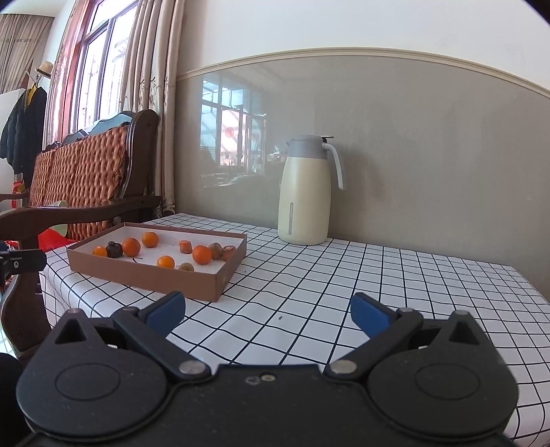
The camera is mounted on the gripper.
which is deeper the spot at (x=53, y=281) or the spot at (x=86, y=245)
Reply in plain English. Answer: Probably the spot at (x=86, y=245).
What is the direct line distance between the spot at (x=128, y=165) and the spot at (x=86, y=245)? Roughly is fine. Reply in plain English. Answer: I'd say 18 inches.
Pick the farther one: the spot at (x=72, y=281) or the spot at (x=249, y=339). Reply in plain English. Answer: The spot at (x=72, y=281) sits farther back.
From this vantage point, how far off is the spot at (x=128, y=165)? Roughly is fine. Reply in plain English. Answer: It's roughly 32 inches from the lens.
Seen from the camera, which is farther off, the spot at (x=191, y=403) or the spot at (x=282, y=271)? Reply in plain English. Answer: The spot at (x=282, y=271) is farther.
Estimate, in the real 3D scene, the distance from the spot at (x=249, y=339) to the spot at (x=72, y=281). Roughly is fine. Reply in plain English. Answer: Close to 14 inches.
